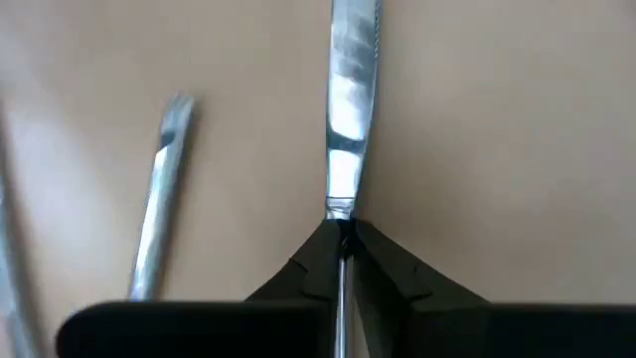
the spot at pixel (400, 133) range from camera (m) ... 0.114
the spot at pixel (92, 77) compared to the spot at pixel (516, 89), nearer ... spot at pixel (516, 89)
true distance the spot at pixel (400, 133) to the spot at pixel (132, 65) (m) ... 0.119
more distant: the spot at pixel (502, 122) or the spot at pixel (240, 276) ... spot at pixel (240, 276)
